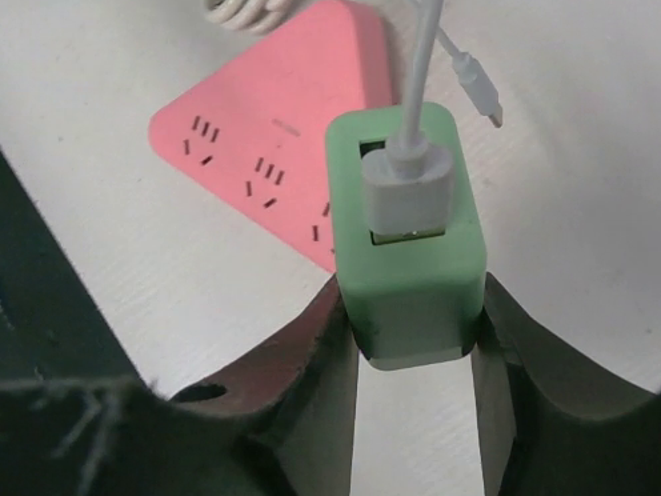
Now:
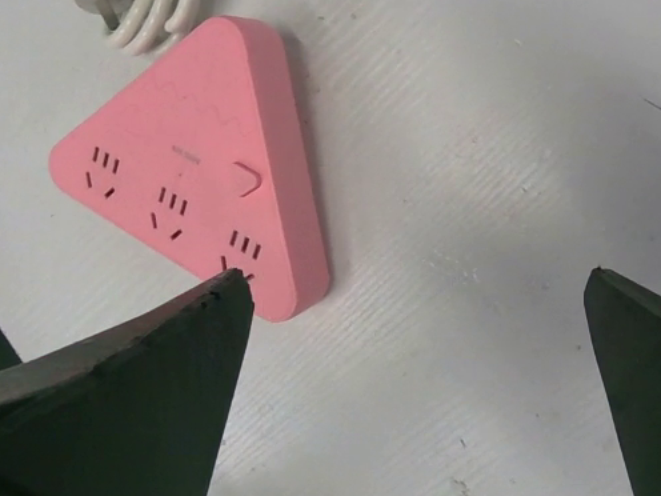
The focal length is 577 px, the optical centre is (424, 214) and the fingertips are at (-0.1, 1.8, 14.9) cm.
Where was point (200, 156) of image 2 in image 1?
[300, 130]
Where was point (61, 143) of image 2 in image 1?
[163, 111]
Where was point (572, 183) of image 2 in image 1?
[655, 175]
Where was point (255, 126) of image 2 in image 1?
[357, 104]
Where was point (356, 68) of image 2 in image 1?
[447, 55]
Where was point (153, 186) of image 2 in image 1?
[251, 155]
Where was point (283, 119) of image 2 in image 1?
[380, 99]
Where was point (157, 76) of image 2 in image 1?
[264, 52]
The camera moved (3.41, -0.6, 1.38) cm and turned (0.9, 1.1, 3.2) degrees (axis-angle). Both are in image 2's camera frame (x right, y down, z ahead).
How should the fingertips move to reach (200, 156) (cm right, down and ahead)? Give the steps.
Same point in image 1: (300, 130)
Lens distortion: small
Corrected for the turn = (300, 130) rotated by (-0.9, -1.1, -3.2) degrees = (284, 146)
Shift in x = 284 - 200 = 84 px
Pixels from centre = 284 - 424 = -140 px
Depth = (focal length * move right - pixels from centre * move ahead) / shift = (577 * 3.41 - (-140) * 1.38) / 84 = (1967.57 - (-193.2)) / 84 = 2160.77 / 84 = 25.7 cm
Right of the camera = (x - centre x) * depth / focal length = (200 - 424) * 25.7 / 577 = -10.0 cm
Down from the camera = (y - centre y) * depth / focal length = (156 - 214) * 25.7 / 577 = -2.6 cm
From the fingertips = (right, down, depth) - fingertips = (-10.0, -2.6, 25.7) - (-0.1, 1.8, 14.9) = (-9.9, -4.4, 10.8) cm
Between the fingers? no
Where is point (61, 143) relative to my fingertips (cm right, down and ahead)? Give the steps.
Same point in image 1: (163, 111)
Lens distortion: small
Corrected for the turn = (163, 111) rotated by (-0.9, -1.1, -3.2) degrees = (145, 135)
Shift in x = 145 - 61 = 84 px
Pixels from centre = 145 - 424 = -279 px
Depth = (focal length * move right - pixels from centre * move ahead) / shift = (577 * 3.41 - (-279) * 1.38) / 84 = (1967.57 - (-385.02)) / 84 = 2352.59 / 84 = 28.0 cm
Right of the camera ~ -17.8 cm
Down from the camera ~ -3.5 cm
From the fingertips = (right, down, depth) - fingertips = (-17.8, -3.5, 28.0) - (-0.1, 1.8, 14.9) = (-17.7, -5.3, 13.1) cm
Between the fingers? no
